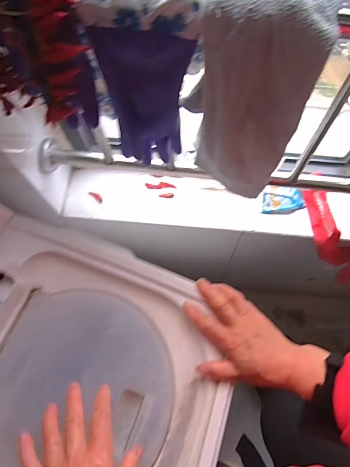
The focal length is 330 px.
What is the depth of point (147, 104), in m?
0.451
